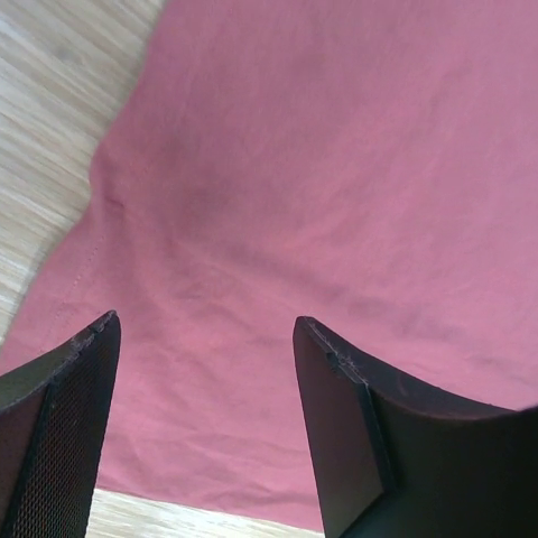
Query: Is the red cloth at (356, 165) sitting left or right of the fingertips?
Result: Right.
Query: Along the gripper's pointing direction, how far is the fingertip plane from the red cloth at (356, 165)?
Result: Around 8.5 cm forward.
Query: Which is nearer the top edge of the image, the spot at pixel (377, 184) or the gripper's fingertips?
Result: The spot at pixel (377, 184) is nearer the top of the image than the gripper's fingertips.
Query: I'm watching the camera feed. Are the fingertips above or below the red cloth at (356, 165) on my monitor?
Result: In the image, the fingertips are below the red cloth at (356, 165).
